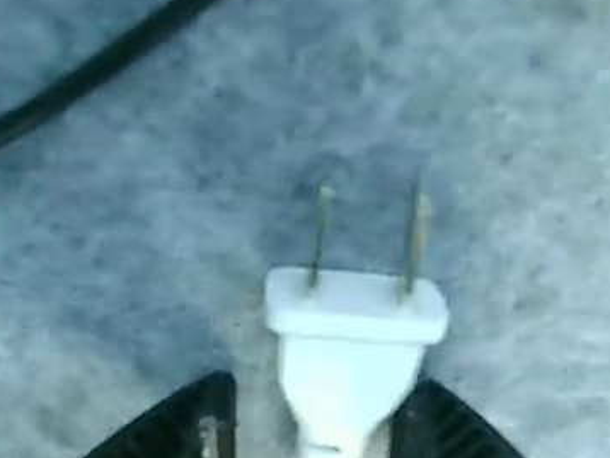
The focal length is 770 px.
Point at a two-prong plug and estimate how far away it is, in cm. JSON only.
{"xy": [348, 346], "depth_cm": 10.2}
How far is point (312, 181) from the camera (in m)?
0.102
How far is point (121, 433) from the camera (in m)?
0.104
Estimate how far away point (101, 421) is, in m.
0.123
